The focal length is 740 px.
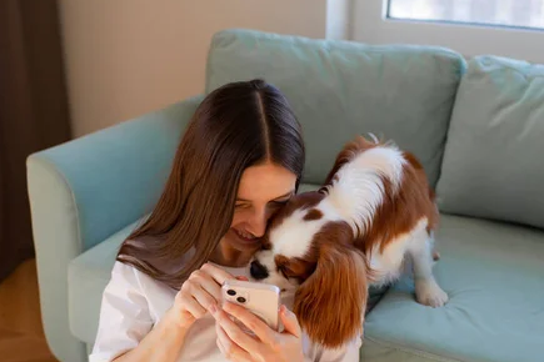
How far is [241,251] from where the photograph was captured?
133 centimetres

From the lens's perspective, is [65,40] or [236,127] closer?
[236,127]

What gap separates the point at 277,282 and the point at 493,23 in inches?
60.9

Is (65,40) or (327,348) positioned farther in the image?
(65,40)

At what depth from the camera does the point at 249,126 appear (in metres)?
1.16

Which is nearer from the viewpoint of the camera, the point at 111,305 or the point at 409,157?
the point at 111,305

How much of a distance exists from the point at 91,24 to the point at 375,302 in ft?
5.78

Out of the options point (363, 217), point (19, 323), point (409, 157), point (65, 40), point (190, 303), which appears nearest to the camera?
point (190, 303)

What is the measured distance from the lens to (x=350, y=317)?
3.87 feet

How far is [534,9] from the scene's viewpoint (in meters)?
2.39

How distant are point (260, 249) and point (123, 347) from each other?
0.97 ft

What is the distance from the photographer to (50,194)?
5.85 feet

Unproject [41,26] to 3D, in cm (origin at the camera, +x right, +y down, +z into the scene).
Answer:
(-86, -57, 277)

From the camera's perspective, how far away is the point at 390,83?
6.74 feet

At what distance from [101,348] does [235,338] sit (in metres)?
0.27

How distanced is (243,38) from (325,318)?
4.18 ft

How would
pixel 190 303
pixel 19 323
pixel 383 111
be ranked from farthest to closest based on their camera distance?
pixel 19 323
pixel 383 111
pixel 190 303

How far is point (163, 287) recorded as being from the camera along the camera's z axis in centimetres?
121

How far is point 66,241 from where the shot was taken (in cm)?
180

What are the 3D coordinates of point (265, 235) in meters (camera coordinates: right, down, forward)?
(-0.01, 0.10, 1.30)

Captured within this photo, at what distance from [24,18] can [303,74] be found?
3.82 ft

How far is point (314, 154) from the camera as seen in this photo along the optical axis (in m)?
2.11

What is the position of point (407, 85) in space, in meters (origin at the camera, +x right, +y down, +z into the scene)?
(0.37, -0.26, 2.04)
